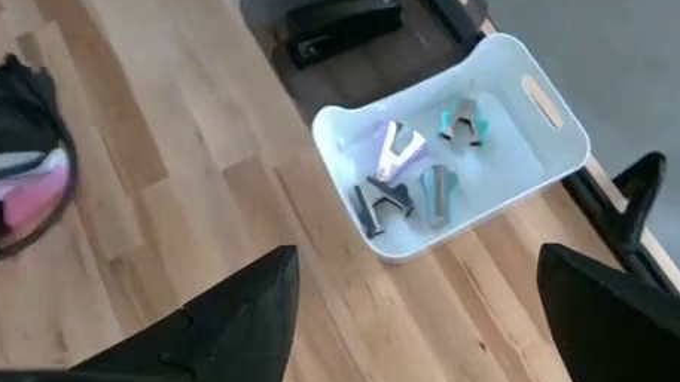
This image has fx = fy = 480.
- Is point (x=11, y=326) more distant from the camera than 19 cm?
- yes
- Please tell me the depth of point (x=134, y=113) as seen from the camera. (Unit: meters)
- 0.499 m
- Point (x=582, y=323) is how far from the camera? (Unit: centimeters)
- 8.5 cm
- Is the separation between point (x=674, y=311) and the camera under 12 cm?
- yes
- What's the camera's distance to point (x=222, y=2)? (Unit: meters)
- 0.537 m
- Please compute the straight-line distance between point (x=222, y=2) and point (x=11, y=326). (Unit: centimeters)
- 37.3 cm
